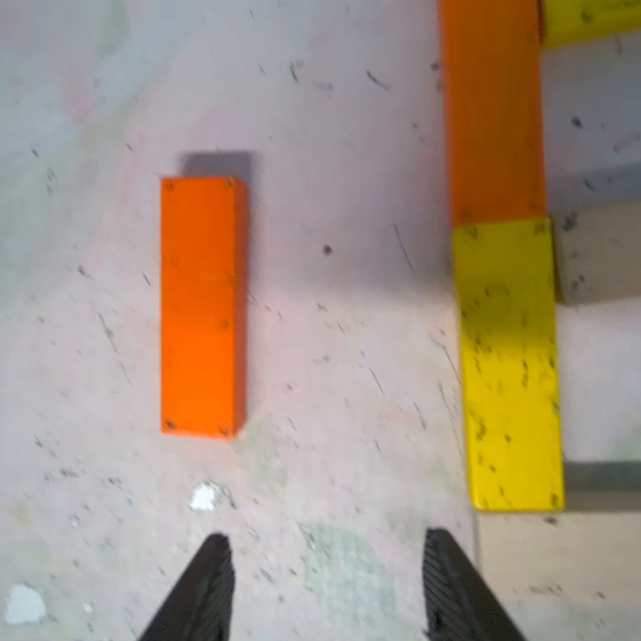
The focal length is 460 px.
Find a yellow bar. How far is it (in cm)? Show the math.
Pixel: (502, 251)
Endpoints: (501, 222), (518, 510)
Span in the image = sqrt((518 - 501)^2 + (510 - 222)^2) = 289 px
Actual span ≈ 8.9 cm
Depth = focal length * actual span / span in the image = 460 * 8.9 / 289 = 14.2 cm
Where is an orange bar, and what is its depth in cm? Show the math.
Pixel: (204, 203)
Endpoints: (161, 307), (245, 308)
Span in the image = sqrt((245 - 161)^2 + (308 - 307)^2) = 84 px
Actual span ≈ 3.1 cm
Depth = focal length * actual span / span in the image = 460 * 3.1 / 84 = 17.0 cm
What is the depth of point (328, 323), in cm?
17.4
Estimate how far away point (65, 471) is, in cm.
19.6
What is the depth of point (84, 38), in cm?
18.4
